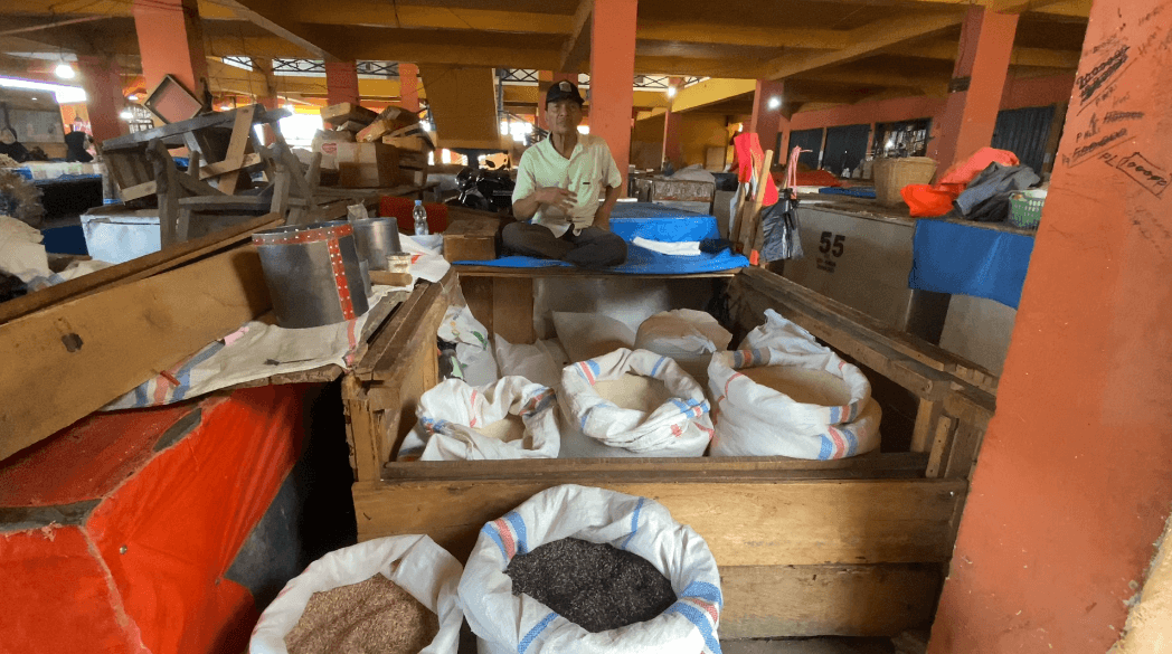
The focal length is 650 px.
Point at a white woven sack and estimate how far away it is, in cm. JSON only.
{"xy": [787, 416], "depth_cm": 154.4}
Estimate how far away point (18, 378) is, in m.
1.027
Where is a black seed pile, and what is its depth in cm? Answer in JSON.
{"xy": [592, 584], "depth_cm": 128.7}
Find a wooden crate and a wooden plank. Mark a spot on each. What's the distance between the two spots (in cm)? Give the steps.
Wooden crate: pixel (737, 505), depth ≈ 148.5 cm
Wooden plank: pixel (709, 512), depth ≈ 148.7 cm
Offset across the image ≈ 6.6 cm
Depth offset = 148.7 − 148.5 = 0.2 cm
Straight-line distance = √(offset across the image² + depth offset²) = √(6.6² + 0.2²) = 6.6 cm
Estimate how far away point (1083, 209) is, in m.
1.050
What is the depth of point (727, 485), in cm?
147.1
